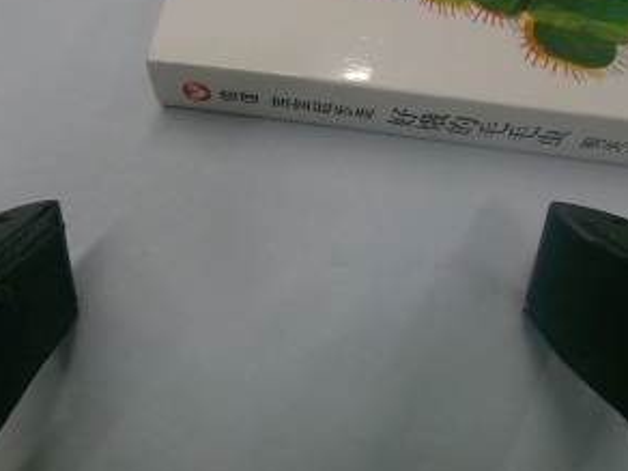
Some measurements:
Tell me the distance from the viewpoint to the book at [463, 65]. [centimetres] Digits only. 10.4
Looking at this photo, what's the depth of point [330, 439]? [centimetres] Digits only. 8.7
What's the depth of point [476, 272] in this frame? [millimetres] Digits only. 103
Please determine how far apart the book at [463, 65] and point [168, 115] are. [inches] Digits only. 2.7
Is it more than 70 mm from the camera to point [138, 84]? Yes.
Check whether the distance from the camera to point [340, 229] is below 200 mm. Yes.
